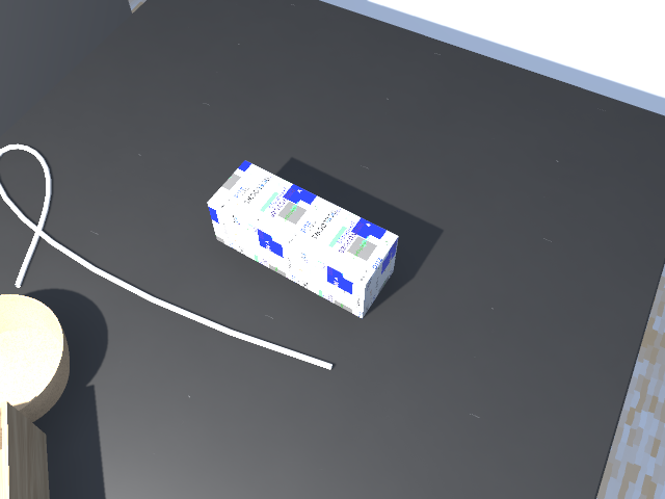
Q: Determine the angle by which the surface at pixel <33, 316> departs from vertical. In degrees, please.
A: 14
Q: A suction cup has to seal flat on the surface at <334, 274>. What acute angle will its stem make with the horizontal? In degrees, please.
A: 1
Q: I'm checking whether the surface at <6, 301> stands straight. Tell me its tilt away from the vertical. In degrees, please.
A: 7
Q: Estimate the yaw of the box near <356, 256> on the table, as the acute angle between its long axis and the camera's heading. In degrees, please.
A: 59
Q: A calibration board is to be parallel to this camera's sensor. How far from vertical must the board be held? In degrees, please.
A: 57
